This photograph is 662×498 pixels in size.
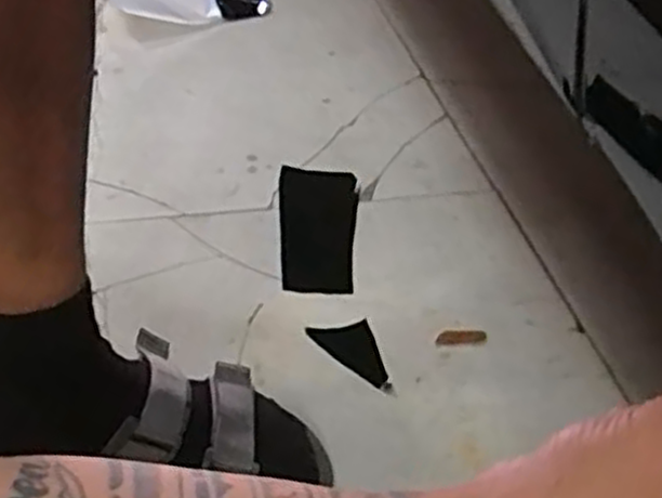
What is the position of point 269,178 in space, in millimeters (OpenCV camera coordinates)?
(-60, -70, 801)

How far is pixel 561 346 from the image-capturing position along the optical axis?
0.660m

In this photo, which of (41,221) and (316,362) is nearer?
(41,221)

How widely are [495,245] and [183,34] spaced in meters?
0.492

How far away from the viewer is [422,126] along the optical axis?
89.4 cm

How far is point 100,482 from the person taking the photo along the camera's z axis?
25.2 cm

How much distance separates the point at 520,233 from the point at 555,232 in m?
0.038

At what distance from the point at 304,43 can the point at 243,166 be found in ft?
0.977

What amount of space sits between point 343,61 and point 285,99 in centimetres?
12.8

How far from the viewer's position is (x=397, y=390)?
2.038 feet

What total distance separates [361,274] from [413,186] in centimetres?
13.9

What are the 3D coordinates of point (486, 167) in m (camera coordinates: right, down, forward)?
(0.158, -0.084, 0.840)

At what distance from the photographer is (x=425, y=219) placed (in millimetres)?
768

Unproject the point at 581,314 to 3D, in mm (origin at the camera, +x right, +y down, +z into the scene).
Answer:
(208, 54, 692)

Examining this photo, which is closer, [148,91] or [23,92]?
[23,92]

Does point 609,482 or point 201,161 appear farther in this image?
point 201,161

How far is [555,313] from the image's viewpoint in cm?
69.1

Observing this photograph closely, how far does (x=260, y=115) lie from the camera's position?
89.0 centimetres

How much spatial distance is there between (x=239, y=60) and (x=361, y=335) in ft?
1.523

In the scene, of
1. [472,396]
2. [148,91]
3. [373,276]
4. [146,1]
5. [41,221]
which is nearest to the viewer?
[41,221]

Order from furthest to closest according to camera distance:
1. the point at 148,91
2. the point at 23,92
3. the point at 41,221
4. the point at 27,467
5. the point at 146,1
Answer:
1. the point at 146,1
2. the point at 148,91
3. the point at 41,221
4. the point at 23,92
5. the point at 27,467

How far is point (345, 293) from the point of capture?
2.252 feet

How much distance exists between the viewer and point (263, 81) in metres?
0.943
